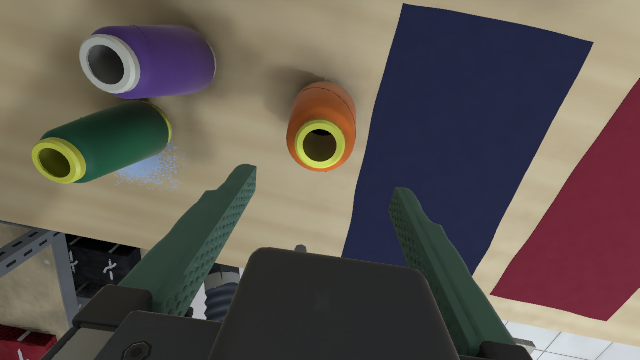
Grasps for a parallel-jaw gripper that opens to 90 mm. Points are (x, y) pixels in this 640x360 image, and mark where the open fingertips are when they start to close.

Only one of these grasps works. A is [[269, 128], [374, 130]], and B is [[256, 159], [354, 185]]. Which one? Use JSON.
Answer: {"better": "A", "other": "slips"}

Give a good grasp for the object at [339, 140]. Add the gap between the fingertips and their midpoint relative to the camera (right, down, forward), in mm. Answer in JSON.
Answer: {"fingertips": [[277, 122], [366, 134]], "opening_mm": 72, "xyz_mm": [2, -41, 224]}

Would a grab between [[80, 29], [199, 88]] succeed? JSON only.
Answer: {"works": true}

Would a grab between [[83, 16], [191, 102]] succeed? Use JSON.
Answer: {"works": true}

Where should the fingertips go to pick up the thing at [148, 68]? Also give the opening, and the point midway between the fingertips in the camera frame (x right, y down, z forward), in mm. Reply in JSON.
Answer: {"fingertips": [[131, 9], [158, 109]], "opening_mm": 68, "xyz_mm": [-128, -87, 209]}

